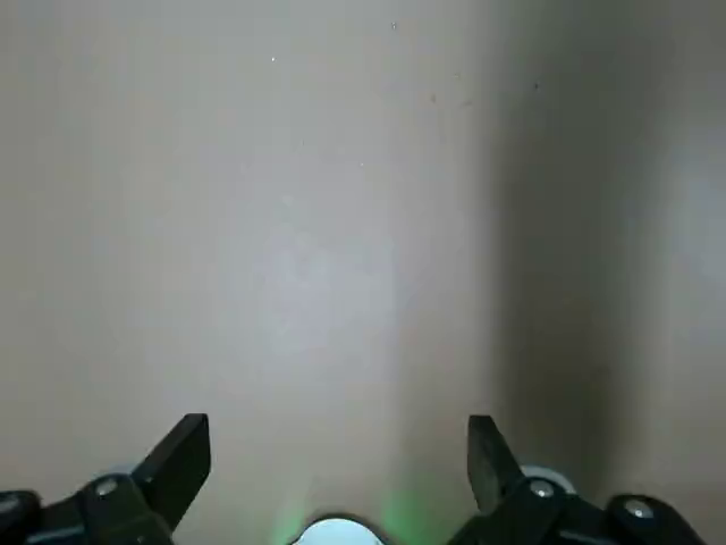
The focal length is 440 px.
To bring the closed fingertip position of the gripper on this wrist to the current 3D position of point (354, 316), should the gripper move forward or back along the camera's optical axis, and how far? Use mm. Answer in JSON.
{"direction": "forward", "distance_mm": 472}

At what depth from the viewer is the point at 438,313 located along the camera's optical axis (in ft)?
2.017

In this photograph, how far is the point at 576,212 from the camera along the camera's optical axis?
0.568m

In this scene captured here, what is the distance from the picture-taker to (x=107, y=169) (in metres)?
0.616

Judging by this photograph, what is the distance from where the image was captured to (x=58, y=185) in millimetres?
627

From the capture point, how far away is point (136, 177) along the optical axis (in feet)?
2.016

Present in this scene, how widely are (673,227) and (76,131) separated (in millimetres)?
811

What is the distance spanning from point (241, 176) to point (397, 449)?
0.458 meters

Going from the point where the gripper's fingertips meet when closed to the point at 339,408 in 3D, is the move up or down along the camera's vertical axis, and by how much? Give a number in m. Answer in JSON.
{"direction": "down", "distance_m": 0.143}

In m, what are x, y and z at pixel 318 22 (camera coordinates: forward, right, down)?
(0.552, -0.059, -0.324)

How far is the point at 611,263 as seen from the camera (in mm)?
576

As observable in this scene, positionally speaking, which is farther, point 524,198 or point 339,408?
point 339,408

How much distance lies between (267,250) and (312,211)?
85 millimetres

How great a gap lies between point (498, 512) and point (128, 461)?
0.793 meters

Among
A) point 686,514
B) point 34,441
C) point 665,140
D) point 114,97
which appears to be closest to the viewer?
point 665,140

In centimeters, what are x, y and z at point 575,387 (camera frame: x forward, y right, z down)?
(61.7, 29.7, 15.3)

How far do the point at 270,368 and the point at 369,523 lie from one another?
0.299 m

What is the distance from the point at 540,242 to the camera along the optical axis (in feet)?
1.905

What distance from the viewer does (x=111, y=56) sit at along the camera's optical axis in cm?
58.2

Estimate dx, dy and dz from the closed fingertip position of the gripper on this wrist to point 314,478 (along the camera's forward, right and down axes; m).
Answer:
(0.533, -0.071, 0.263)

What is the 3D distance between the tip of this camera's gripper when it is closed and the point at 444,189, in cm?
46.9

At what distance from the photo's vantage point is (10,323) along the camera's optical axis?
68.2cm

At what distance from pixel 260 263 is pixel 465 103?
34.8 centimetres

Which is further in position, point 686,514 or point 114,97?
point 686,514

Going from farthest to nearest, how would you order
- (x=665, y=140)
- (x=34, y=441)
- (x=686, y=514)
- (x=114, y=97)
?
(x=34, y=441)
(x=686, y=514)
(x=114, y=97)
(x=665, y=140)

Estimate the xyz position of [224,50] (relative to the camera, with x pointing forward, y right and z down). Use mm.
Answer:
(568, -183, -297)

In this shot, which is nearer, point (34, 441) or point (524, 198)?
point (524, 198)
